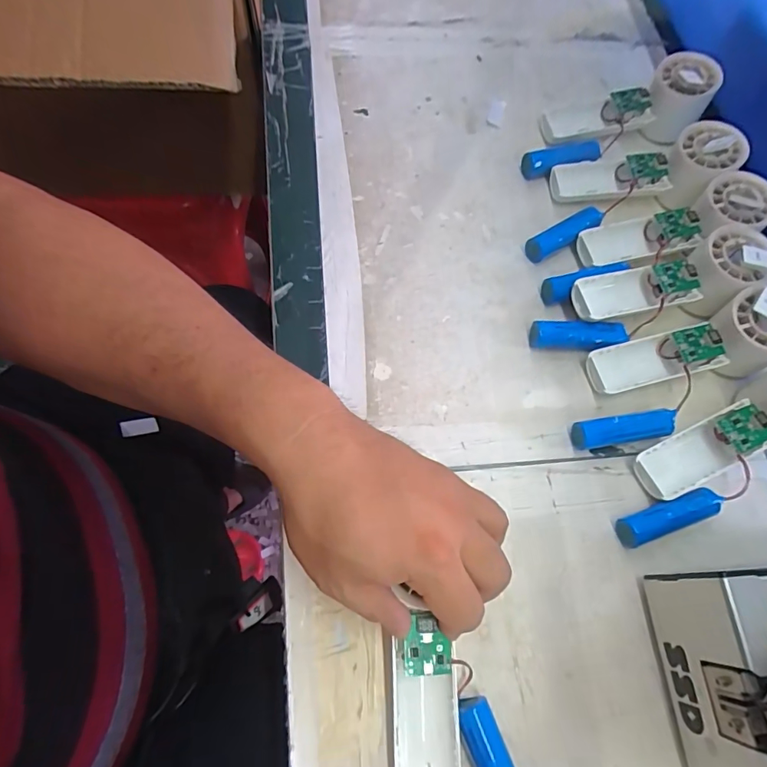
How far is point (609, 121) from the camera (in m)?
0.411
